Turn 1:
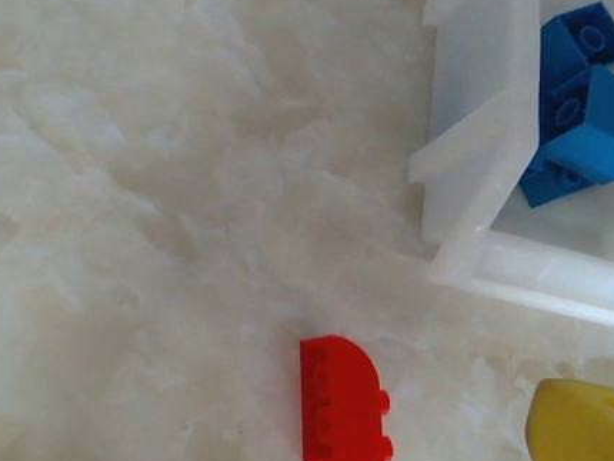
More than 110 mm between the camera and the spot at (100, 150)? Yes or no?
Yes.

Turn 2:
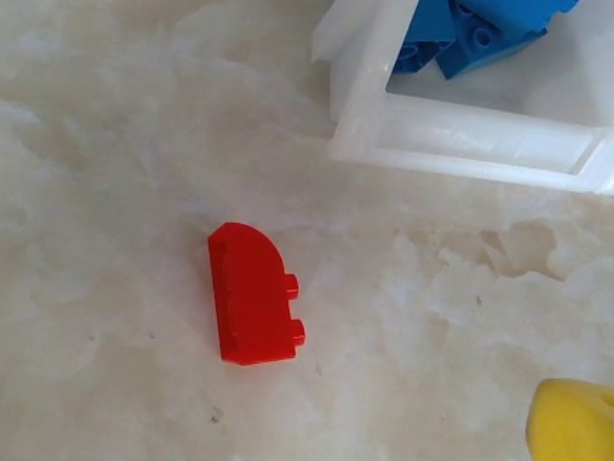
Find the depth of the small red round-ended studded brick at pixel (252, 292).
189 mm.

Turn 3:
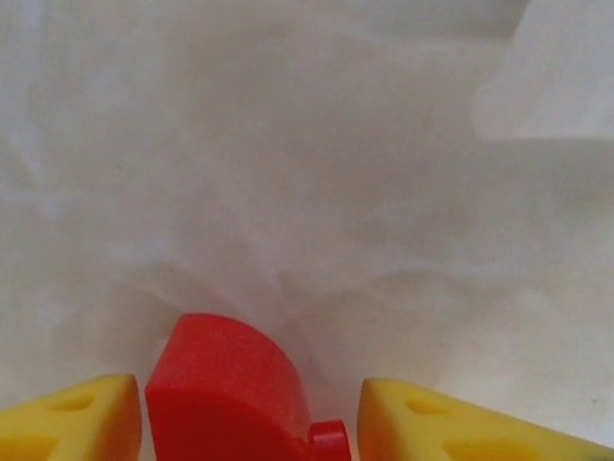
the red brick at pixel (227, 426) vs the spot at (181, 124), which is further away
The spot at (181, 124).

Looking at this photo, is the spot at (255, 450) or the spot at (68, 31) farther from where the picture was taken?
The spot at (68, 31).

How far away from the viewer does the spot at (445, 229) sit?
97 mm.

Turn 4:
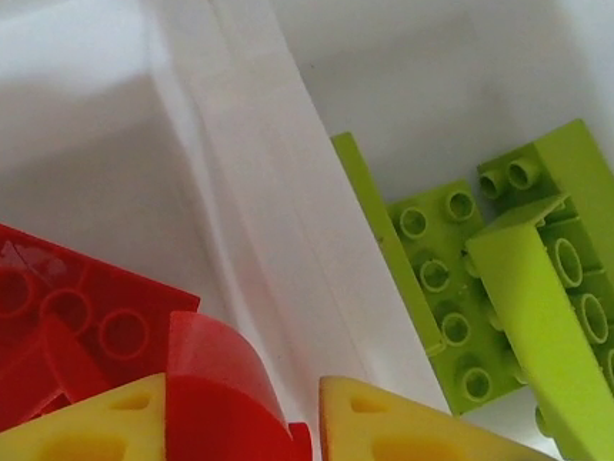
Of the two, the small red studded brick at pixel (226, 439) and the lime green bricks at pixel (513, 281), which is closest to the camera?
The small red studded brick.

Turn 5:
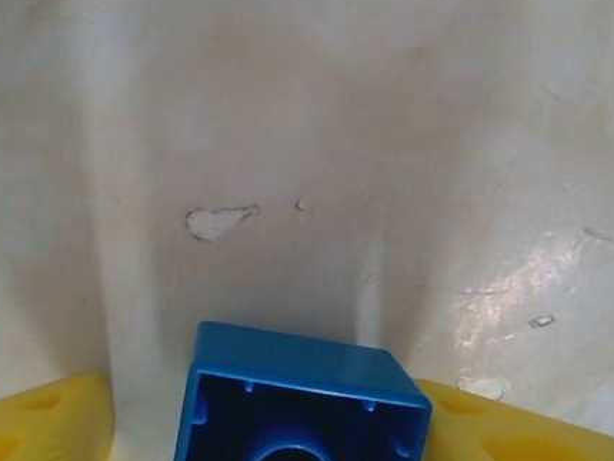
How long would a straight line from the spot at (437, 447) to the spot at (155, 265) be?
50 mm.

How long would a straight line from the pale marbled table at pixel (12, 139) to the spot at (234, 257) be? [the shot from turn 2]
97 mm.

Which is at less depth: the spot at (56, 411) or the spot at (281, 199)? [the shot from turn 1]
The spot at (56, 411).

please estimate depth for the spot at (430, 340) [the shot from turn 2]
243 mm.

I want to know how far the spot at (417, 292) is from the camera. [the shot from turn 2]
245 mm.

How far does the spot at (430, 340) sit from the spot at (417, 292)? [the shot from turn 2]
20 mm.

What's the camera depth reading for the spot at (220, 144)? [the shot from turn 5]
91 mm.

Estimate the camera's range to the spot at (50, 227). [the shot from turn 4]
164 mm.

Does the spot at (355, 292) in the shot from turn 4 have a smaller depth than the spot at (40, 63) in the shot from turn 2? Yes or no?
Yes.

